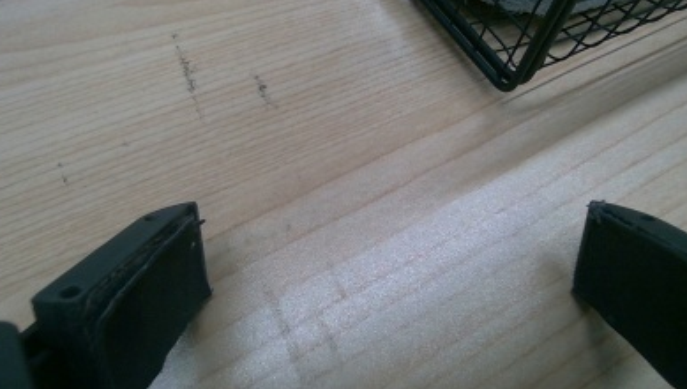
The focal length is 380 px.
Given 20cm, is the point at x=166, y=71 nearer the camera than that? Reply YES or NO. YES
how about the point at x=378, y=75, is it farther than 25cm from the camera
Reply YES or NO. NO
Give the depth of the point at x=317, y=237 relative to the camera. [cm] About 10cm from the camera.
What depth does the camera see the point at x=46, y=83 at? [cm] About 13cm.
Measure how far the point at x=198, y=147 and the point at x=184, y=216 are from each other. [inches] 2in
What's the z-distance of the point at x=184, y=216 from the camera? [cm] The depth is 8cm.
